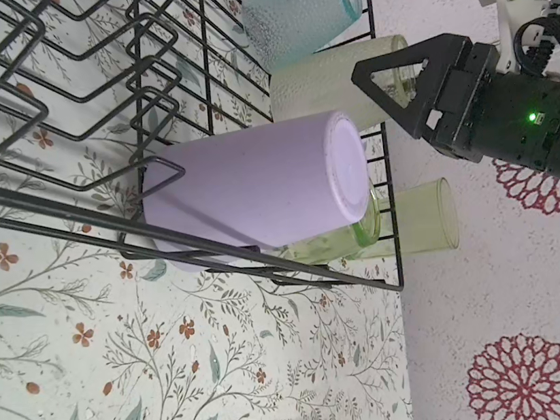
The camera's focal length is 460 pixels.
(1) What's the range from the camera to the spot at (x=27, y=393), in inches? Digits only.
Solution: 9.0
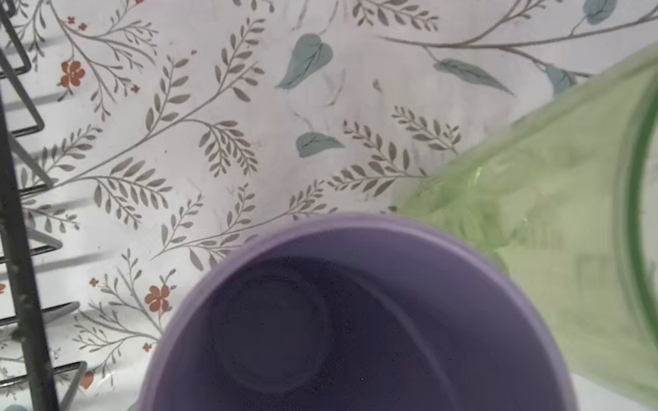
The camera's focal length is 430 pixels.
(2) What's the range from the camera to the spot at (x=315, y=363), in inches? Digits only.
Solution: 7.6
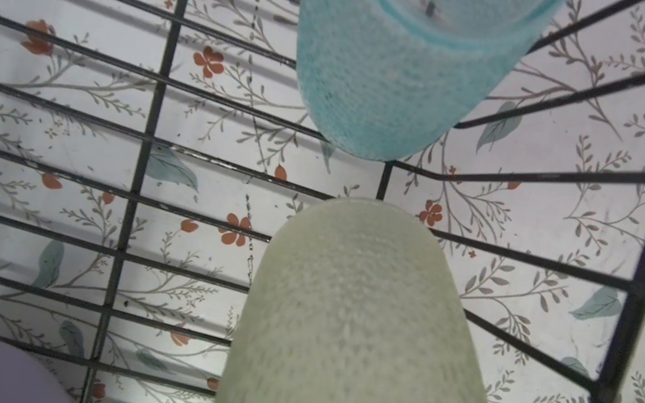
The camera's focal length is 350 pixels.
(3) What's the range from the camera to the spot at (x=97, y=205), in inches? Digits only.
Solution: 7.6
